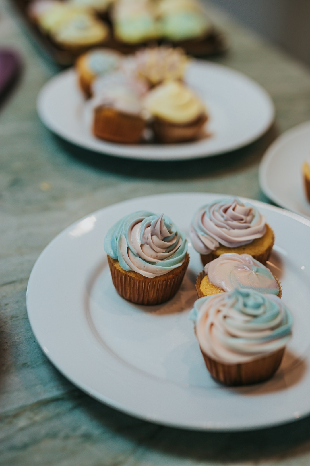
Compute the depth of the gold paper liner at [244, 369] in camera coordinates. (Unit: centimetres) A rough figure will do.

Depth: 50 cm.

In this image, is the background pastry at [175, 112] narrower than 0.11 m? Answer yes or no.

Yes.

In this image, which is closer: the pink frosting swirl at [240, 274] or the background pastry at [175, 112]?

Going with the pink frosting swirl.

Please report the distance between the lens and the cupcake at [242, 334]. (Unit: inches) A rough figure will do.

About 19 in.

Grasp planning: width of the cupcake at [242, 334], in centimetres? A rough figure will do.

My estimate is 7 cm.

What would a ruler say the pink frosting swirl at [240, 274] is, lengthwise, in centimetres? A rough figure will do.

Looks like 6 cm.

